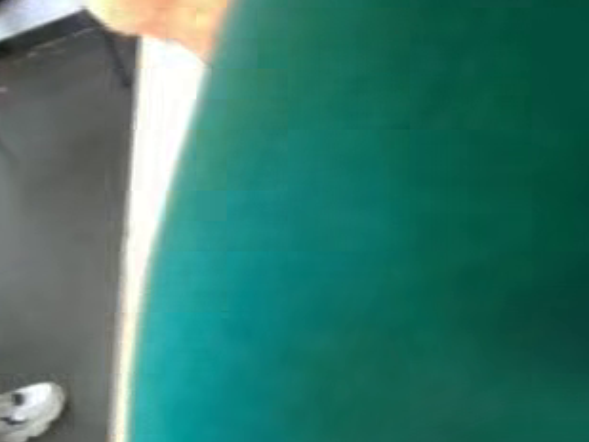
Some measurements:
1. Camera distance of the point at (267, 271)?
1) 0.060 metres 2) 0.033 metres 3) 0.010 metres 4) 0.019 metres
1
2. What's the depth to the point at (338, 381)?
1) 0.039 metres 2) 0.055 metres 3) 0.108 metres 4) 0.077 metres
2
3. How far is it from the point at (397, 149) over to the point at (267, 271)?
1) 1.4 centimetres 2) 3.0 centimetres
1
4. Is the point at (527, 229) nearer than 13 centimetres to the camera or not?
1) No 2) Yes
2
